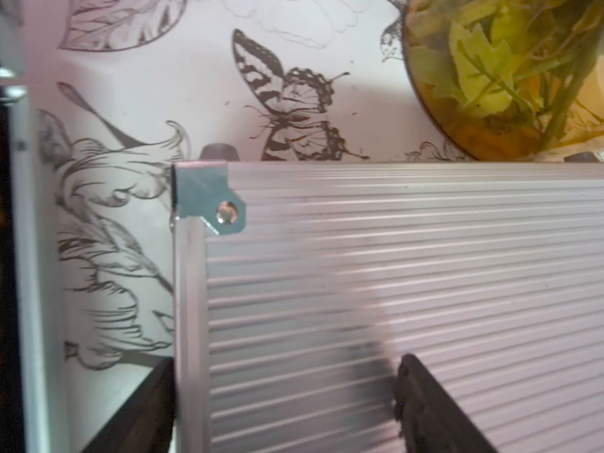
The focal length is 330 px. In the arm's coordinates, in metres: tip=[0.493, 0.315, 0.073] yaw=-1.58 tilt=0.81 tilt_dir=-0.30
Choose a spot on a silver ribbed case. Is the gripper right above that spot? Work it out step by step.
Silver ribbed case: at (496, 270)
Spot straight below the gripper: (290, 377)
Offset right in the image ≈ 0.074 m
Offset up in the image ≈ 0.030 m
Image right, in the arm's axes = (cos(yaw), sin(yaw)) = (cos(-1.58), sin(-1.58)) = (-0.009, -1.000)
Image up, in the arm's axes = (-sin(yaw), cos(yaw)) = (1.000, -0.009)
Move = offset right × image right + offset up × image up = 0.074 × (-0.009, -1.000) + 0.030 × (1.000, -0.009) = (0.029, -0.074) m
Goal = tip + move = (0.493, 0.315) + (0.029, -0.074) = (0.522, 0.241) m
Distance to move = √(0.029² + (-0.074)²) = 0.079 m
Lined up (within 0.02 m)? 0.079 ≥ 0.02, so no
